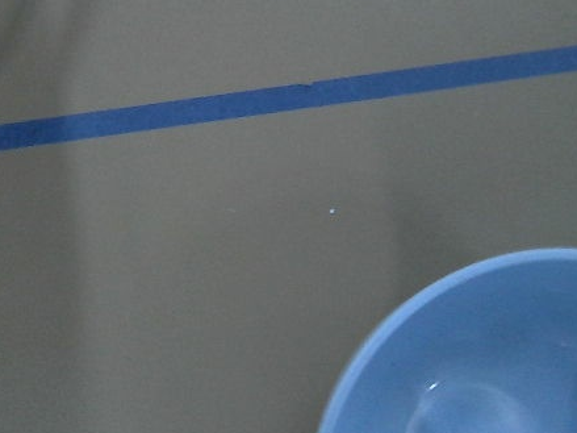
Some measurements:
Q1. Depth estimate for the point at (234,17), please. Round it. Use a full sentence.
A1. The z-distance from the camera to the point at (234,17) is 9 inches.

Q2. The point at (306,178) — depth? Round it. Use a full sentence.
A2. The point at (306,178) sits 9 inches from the camera.

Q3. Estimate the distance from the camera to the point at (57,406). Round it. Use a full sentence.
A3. The point at (57,406) appears at a camera distance of 8 inches.

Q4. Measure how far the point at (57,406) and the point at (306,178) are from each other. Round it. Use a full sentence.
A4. distance from the point at (57,406) to the point at (306,178) is roughly 5 inches

